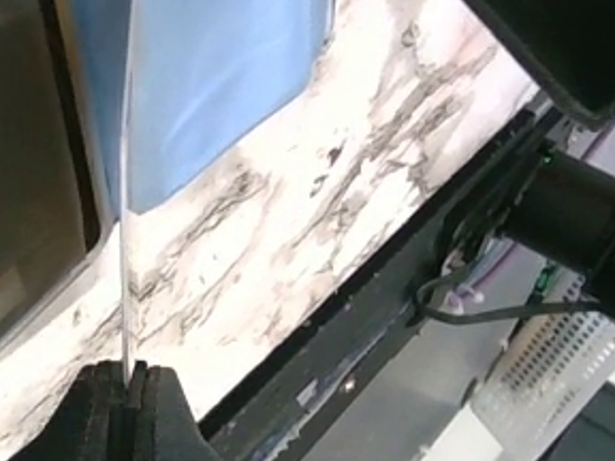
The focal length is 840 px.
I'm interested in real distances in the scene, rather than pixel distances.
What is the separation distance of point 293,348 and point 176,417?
0.273 metres

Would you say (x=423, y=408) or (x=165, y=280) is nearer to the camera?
(x=165, y=280)

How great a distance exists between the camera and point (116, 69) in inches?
5.85

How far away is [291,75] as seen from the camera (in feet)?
0.664

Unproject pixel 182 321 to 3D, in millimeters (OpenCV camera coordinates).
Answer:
(-38, 28, 254)

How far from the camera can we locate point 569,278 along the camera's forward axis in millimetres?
791

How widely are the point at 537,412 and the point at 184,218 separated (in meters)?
0.962

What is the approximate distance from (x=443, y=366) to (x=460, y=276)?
9.29 inches

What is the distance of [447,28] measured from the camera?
32.0 centimetres

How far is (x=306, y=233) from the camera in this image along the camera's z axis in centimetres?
30.5

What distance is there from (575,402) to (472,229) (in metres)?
0.634

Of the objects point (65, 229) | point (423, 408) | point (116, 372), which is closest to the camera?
point (116, 372)

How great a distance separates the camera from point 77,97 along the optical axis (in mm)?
143

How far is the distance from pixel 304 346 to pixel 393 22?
0.168 metres

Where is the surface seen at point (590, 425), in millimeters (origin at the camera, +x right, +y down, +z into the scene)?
(929, 654, 2926)

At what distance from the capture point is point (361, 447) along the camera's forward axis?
639 mm

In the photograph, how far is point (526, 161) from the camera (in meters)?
0.527

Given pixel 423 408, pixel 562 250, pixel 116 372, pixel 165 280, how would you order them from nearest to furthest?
pixel 116 372
pixel 165 280
pixel 562 250
pixel 423 408

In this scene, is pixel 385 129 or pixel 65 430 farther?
pixel 385 129

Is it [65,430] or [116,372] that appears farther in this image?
[116,372]

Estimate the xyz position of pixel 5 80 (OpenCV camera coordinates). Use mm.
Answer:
(-47, -23, 125)

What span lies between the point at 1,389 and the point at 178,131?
0.242 feet

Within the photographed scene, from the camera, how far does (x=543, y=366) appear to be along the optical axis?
42.45 inches
